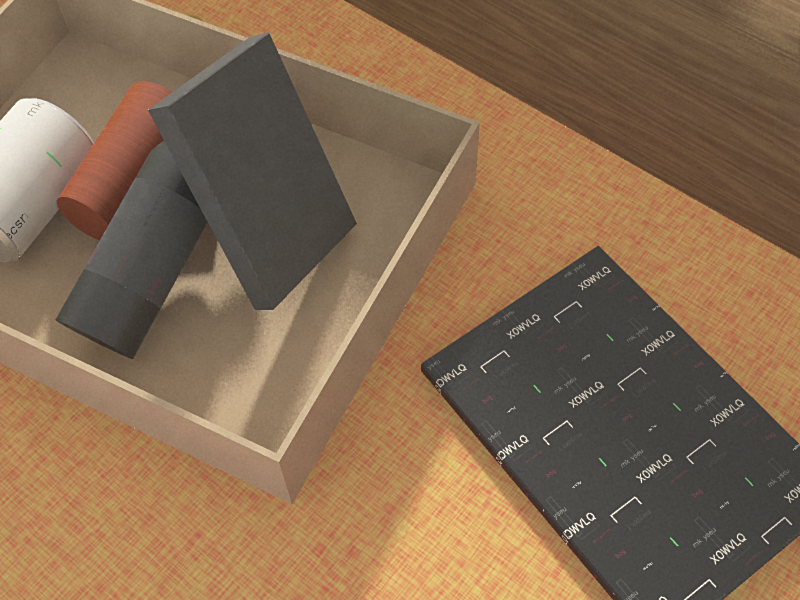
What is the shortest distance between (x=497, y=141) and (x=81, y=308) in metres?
0.360

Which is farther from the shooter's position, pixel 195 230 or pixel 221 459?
pixel 195 230

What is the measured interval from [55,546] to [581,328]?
1.288 feet

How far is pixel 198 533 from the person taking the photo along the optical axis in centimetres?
69.6

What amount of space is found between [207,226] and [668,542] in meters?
0.415

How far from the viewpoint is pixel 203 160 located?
2.243 ft

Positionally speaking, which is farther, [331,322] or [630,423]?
[331,322]

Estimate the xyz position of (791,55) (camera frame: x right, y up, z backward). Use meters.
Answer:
(0.348, 0.218, -0.929)

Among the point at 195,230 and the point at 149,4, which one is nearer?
the point at 195,230

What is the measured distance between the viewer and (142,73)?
0.905 meters

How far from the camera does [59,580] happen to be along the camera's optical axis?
681mm

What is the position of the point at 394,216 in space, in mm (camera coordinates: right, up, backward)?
(-4, 66, -821)

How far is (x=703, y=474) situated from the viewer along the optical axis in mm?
697

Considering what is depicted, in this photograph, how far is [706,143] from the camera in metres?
1.077

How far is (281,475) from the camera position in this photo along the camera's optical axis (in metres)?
0.661

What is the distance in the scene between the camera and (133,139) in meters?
0.783

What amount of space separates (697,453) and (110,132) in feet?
1.593

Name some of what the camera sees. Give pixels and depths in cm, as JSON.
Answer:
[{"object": "box", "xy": [256, 169], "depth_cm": 72.2}]
